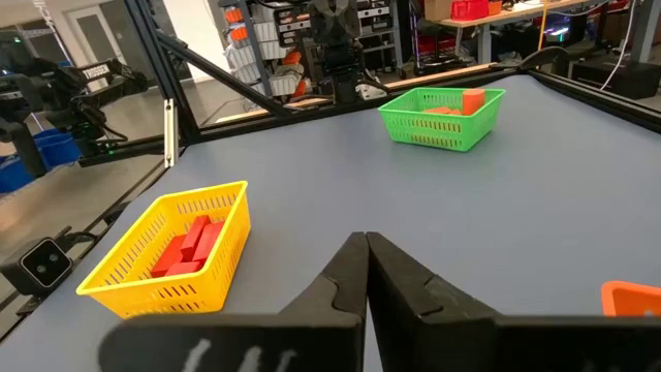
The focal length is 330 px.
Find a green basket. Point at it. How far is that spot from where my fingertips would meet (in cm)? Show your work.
Where the fingertips would meet: pixel (365, 244), depth ≈ 10.9 cm
Green basket: pixel (452, 132), depth ≈ 43.7 cm
Ahead = object depth - fingertip depth = 43.7 - 10.9 = 32.8 cm
Right of the fingertips ≈ 14.8 cm
Down from the fingertips ≈ -9.0 cm
Distance = sqrt(ahead^2 + right^2 + down^2) = sqrt(32.8^2 + 14.8^2 + (-9.0)^2) = 37.1 cm
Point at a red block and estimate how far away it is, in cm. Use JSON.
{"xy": [172, 251], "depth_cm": 35.5}
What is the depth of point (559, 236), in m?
0.280
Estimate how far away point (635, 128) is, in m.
0.408
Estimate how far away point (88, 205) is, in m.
2.513
